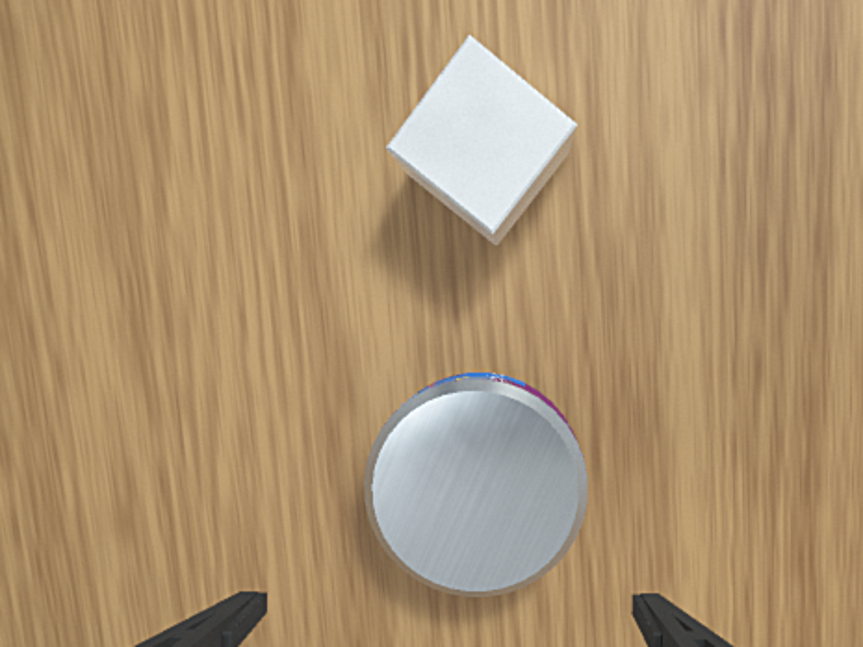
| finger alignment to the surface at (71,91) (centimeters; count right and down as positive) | [-15.8, -16.0] |
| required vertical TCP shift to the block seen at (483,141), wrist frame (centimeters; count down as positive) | -12.7 |
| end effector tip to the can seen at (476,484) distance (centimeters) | 9.6 |
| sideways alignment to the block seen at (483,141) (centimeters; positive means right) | +0.7 |
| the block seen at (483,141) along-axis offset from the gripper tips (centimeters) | 7.9 |
